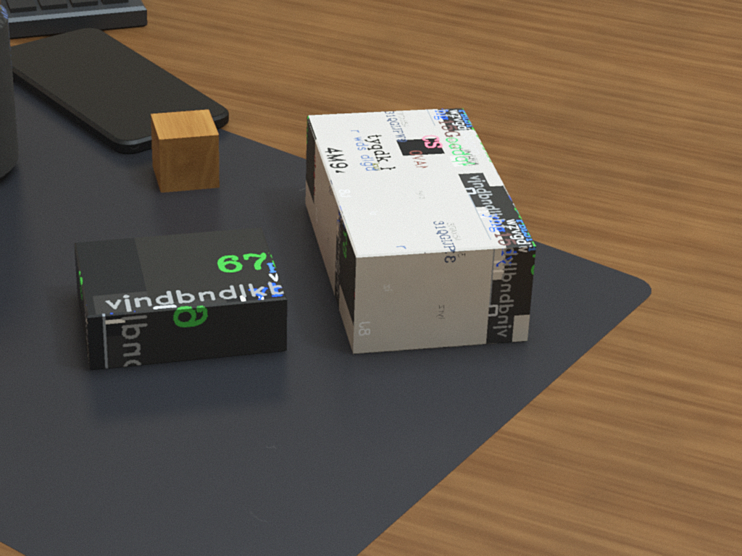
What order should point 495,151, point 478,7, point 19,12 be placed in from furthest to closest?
point 478,7, point 19,12, point 495,151

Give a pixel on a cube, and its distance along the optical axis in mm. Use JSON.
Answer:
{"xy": [185, 150], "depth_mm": 891}

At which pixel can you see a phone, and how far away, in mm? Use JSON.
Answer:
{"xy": [106, 87], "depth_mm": 989}

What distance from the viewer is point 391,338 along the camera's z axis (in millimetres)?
773

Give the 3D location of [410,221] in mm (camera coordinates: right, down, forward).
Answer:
(18, -25, 776)

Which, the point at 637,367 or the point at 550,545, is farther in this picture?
the point at 637,367

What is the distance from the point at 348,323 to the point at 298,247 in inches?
3.35

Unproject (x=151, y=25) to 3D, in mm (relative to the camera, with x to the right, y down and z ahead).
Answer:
(-138, -158, 1090)

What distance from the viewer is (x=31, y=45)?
1037 millimetres

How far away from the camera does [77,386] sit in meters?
0.746

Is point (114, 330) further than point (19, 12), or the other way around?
point (19, 12)

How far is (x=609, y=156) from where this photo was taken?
95.4 cm

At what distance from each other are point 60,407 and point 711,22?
22.46 inches

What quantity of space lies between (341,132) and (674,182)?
19.4 cm

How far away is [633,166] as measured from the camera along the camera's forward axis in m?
0.944

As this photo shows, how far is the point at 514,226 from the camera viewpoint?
30.51 inches

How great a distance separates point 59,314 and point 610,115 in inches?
14.31

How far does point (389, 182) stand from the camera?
80.7 centimetres

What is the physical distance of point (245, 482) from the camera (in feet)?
2.271
